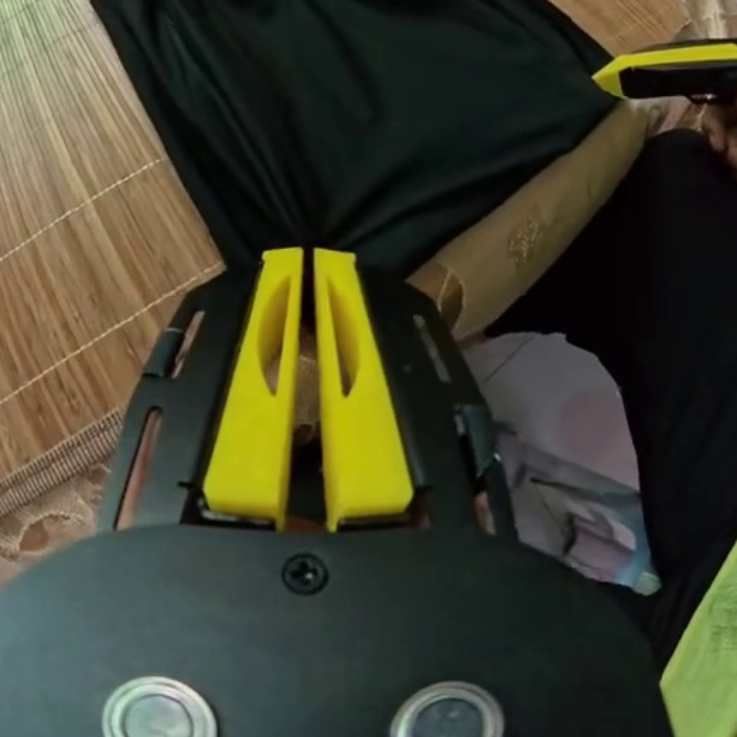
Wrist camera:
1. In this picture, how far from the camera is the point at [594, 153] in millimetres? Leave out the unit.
322
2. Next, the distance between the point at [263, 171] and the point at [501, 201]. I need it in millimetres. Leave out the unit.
176
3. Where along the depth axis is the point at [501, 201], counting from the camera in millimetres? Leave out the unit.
274
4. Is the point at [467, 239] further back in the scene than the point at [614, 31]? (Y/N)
N
